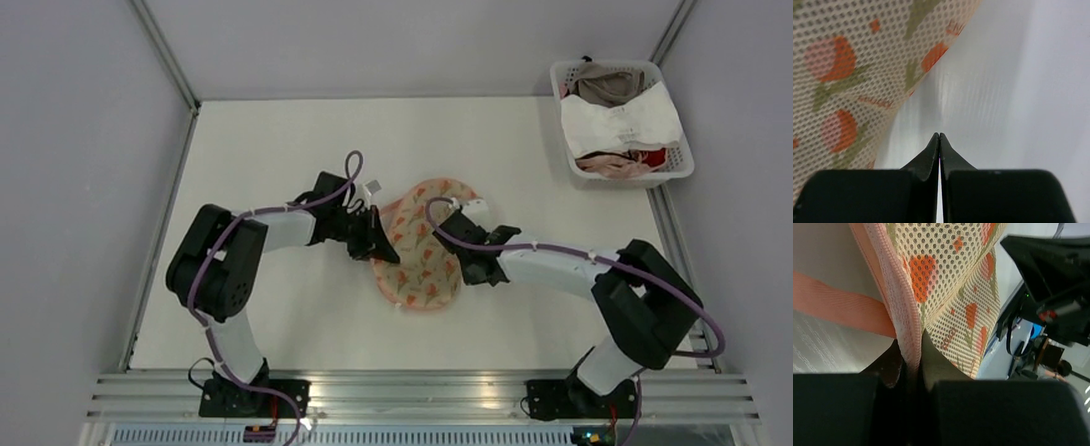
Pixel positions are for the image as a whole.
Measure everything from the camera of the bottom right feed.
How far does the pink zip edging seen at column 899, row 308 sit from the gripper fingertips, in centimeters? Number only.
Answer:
5.2
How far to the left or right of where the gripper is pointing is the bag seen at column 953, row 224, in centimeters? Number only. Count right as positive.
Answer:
2.4
